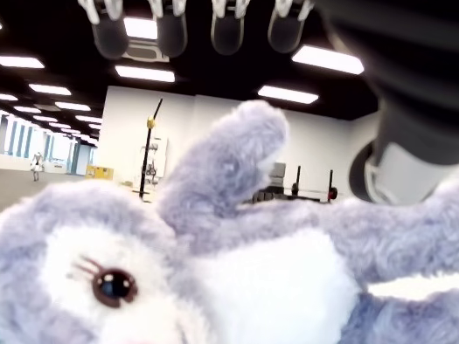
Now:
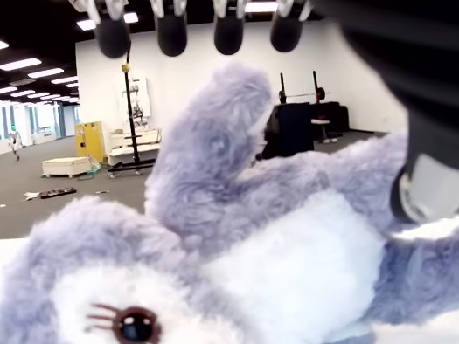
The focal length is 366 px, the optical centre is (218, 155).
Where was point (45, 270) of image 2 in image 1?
[49, 216]
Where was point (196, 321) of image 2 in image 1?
[170, 298]
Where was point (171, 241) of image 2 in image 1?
[167, 231]
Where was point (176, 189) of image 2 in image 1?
[182, 195]
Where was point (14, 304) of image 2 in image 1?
[8, 236]
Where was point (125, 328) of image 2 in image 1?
[104, 284]
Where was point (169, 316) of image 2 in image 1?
[148, 285]
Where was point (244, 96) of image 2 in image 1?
[261, 131]
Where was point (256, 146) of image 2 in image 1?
[261, 181]
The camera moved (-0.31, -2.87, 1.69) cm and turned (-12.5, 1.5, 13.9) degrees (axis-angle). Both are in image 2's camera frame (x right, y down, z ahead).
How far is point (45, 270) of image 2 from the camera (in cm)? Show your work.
In image 1: (49, 216)
Lens distortion: too large to triangulate
Depth ≈ 11.0 cm
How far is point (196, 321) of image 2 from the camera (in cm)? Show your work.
In image 1: (170, 298)
Lens distortion: too large to triangulate
Depth ≈ 11.0 cm
